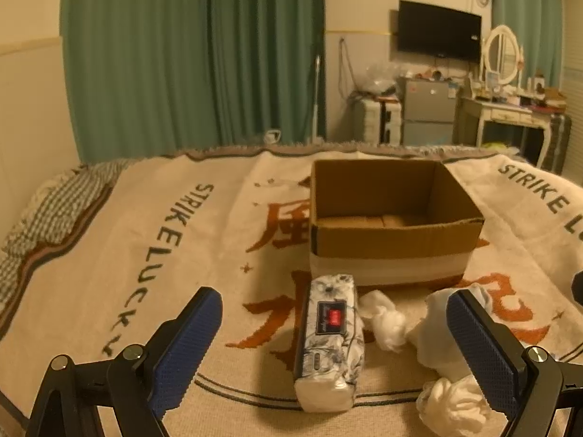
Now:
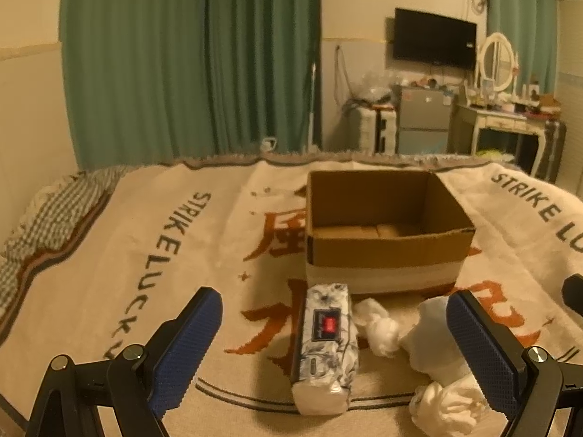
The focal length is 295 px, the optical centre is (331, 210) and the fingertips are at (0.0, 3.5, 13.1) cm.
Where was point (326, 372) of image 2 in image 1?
[330, 367]
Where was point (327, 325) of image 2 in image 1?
[331, 318]
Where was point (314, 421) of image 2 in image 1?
[317, 418]
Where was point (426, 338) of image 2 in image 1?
[434, 332]
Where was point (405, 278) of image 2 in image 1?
[412, 269]
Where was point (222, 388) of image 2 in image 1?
[223, 383]
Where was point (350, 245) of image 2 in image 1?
[356, 235]
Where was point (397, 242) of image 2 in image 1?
[404, 231]
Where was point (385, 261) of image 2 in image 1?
[392, 251]
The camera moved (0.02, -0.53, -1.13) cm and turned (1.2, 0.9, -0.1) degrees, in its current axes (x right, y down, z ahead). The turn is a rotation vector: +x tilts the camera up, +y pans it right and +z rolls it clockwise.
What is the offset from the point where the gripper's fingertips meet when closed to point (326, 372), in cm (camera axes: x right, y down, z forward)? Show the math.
Match in image 1: (330, 367)
Lens distortion: too large to triangulate
Depth by eye ≈ 21.1 cm
Right of the camera ≈ -0.4 cm
Down from the camera ≈ 13.0 cm
Offset = (right, down, depth) - fingertips = (-0.4, 13.0, 21.1) - (0.0, 3.5, 13.1) = (-0.4, 9.5, 8.0) cm
Between the fingers? no
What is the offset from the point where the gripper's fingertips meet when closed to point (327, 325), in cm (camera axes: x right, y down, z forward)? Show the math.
Match in image 1: (331, 318)
Lens distortion: small
With the camera's turn undone = (331, 318) rotated by (-1.2, -0.9, 0.1) degrees = (326, 325)
Parallax in x = 326 - 327 = -1 px, too small to triangulate
Depth by eye ≈ 25.1 cm
Right of the camera ≈ -0.4 cm
Down from the camera ≈ 10.3 cm
Offset = (right, down, depth) - fingertips = (-0.4, 10.3, 25.1) - (0.0, 3.5, 13.1) = (-0.4, 6.8, 12.0) cm
Between the fingers? no
